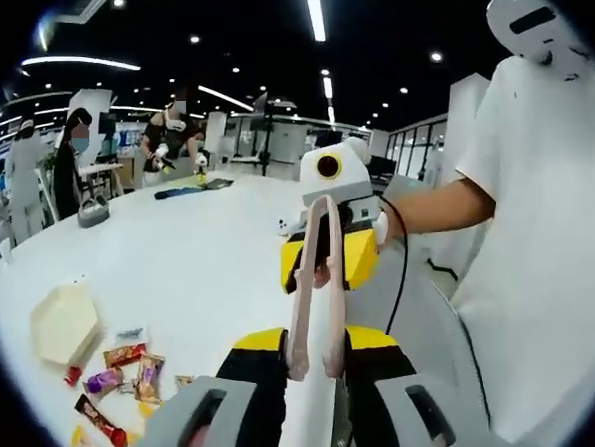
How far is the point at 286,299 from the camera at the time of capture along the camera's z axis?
42.1cm

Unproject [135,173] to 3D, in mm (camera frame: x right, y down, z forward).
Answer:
(-3473, -1081, 3463)

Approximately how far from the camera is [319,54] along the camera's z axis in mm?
2739

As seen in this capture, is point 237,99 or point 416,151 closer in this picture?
point 416,151

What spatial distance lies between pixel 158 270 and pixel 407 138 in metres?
5.935

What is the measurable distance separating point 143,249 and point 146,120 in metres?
5.730

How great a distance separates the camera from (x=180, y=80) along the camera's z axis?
3.652 metres

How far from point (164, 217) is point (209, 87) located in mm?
5306

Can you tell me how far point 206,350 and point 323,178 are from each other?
303mm

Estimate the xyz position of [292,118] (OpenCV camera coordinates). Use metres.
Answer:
(-0.171, -2.917, 5.398)

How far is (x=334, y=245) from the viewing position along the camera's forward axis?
133mm

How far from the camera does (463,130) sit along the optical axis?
1820 mm

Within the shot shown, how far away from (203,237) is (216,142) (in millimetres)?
6044

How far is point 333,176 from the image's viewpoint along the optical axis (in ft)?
0.707

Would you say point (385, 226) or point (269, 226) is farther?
point (269, 226)

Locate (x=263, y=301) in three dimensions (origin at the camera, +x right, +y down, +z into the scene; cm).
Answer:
(-7.0, 15.7, 40.6)

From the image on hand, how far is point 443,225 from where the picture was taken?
11.54 inches

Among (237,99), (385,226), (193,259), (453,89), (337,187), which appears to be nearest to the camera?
(385,226)

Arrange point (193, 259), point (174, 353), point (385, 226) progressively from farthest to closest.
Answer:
point (193, 259)
point (174, 353)
point (385, 226)

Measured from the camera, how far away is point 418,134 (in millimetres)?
4274

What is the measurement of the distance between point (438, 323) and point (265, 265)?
1.377 feet

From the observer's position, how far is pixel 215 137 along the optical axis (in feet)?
18.575

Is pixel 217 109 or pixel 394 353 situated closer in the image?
pixel 394 353
